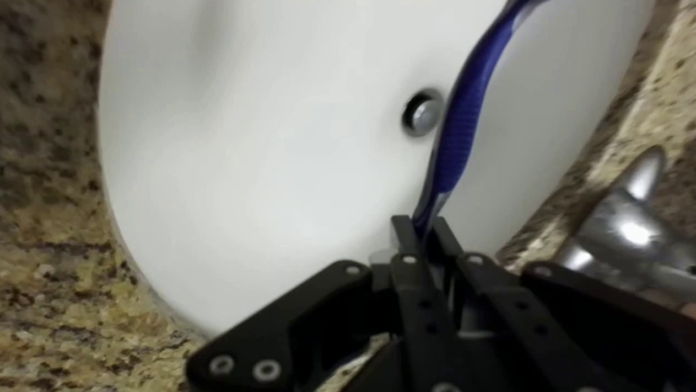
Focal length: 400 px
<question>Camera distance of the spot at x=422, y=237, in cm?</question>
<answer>around 15.3 cm</answer>
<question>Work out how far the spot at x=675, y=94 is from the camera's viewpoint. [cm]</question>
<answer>around 32.5 cm</answer>
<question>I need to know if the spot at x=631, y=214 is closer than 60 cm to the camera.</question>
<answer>yes</answer>
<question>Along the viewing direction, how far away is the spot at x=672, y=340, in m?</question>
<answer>around 0.092 m</answer>
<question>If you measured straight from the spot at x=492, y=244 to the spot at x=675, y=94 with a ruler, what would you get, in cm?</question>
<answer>around 18.6 cm</answer>
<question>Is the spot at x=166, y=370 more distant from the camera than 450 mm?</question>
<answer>no</answer>
